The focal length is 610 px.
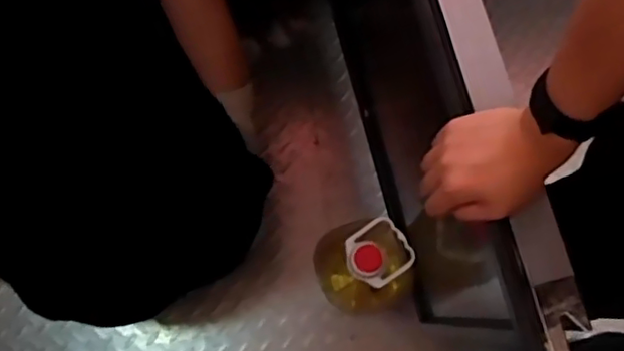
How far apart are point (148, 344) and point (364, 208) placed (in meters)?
0.494

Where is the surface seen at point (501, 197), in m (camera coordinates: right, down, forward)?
(0.156, 0.018, 0.498)

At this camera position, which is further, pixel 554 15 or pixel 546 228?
pixel 554 15

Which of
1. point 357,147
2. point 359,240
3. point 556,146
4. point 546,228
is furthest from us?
point 357,147

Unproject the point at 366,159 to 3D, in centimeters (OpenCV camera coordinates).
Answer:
(11.1, -3.2, 123.1)

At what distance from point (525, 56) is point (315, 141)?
1.545 feet

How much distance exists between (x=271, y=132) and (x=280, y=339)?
0.418 meters

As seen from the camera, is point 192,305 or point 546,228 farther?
point 192,305

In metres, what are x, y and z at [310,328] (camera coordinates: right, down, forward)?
(-0.003, 0.295, 1.165)

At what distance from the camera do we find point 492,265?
36.23 inches

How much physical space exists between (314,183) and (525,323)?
2.449 ft

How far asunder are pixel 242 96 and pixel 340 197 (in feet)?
1.244

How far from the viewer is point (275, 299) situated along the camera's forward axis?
1.190 meters

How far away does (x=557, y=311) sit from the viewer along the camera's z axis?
0.511 metres

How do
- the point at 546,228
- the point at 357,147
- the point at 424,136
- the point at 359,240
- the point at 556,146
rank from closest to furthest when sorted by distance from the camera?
the point at 556,146
the point at 546,228
the point at 359,240
the point at 424,136
the point at 357,147

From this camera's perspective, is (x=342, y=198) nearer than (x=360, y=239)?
No

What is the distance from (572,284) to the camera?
1.692 ft

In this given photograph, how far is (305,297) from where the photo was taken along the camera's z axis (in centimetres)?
118.8

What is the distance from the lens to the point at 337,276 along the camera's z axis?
1.171 m

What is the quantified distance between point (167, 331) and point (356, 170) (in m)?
0.485

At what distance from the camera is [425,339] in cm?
113.8

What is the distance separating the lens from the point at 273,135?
1.262 m

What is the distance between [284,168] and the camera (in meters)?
1.241
